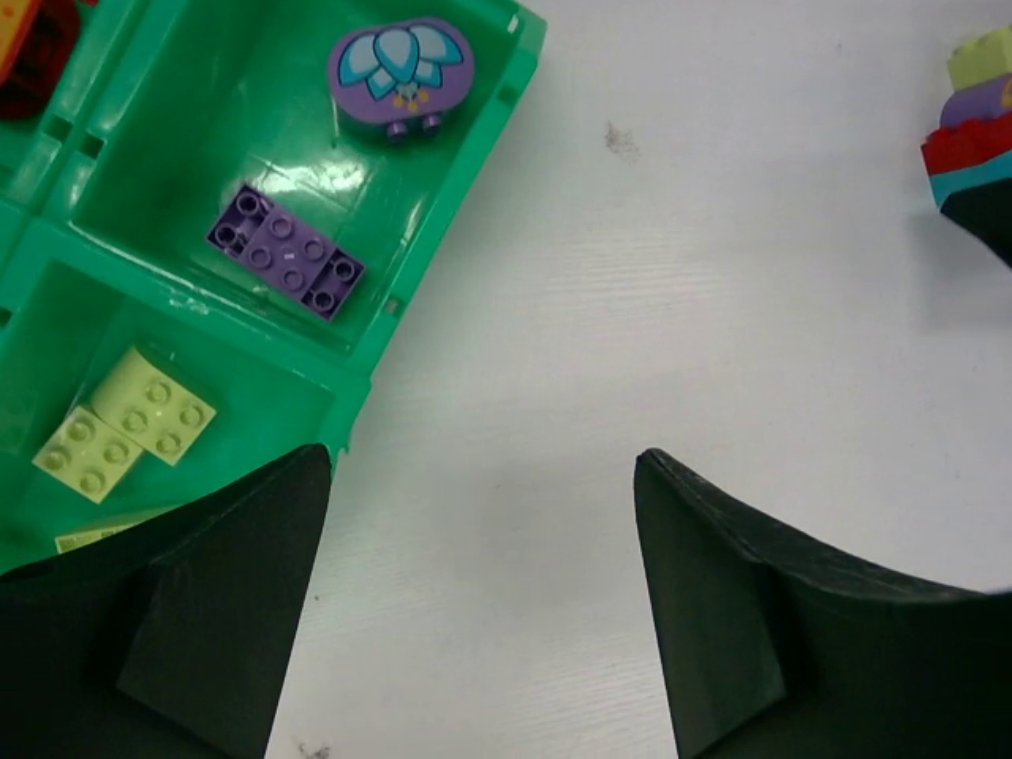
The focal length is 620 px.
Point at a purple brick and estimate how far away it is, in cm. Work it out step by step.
Position in the image: (332, 288)
Opposite edges: (314, 312), (353, 258)
Size in pixels = √((353 − 314)² + (312 − 258)²) = 67 px
Physical size ≈ 2.9 cm
Distance from the camera = focal length × physical size / size in pixels = 620 × 2.9 / 67 = 26.8 cm
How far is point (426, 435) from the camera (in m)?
0.31
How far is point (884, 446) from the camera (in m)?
0.38
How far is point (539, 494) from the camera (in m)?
0.33
